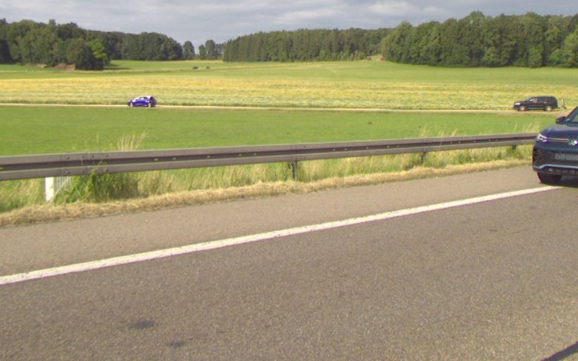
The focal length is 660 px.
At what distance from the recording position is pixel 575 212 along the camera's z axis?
30.5 feet

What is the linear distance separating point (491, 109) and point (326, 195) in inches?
2917

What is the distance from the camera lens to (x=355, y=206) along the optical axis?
31.6 ft

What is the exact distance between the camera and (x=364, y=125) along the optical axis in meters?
58.7

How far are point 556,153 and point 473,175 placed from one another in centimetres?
210

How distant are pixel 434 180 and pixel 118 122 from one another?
169 ft

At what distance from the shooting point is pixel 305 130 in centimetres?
5278

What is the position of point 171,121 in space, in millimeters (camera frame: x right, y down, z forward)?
(-11657, -5643, 63932)

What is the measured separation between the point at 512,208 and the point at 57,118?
6315 centimetres

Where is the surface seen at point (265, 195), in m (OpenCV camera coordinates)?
(-0.39, 0.23, 10.62)

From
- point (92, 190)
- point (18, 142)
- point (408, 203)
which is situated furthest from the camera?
point (18, 142)

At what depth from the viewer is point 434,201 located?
10245mm

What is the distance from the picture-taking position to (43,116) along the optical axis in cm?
7009

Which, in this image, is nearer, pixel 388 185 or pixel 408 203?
pixel 408 203

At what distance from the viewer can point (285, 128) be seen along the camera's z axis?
55100 millimetres

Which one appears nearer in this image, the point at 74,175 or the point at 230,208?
the point at 230,208

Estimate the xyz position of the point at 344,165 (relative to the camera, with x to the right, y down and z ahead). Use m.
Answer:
(1.64, -0.46, 19.83)

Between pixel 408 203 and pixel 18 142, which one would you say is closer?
pixel 408 203

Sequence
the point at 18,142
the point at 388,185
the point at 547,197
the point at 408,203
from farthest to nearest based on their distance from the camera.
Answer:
the point at 18,142, the point at 388,185, the point at 547,197, the point at 408,203

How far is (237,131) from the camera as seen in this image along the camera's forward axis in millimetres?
51407

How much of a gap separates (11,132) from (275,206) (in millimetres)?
44104

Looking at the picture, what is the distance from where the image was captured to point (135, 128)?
53589mm

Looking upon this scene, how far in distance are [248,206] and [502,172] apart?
7.09 m
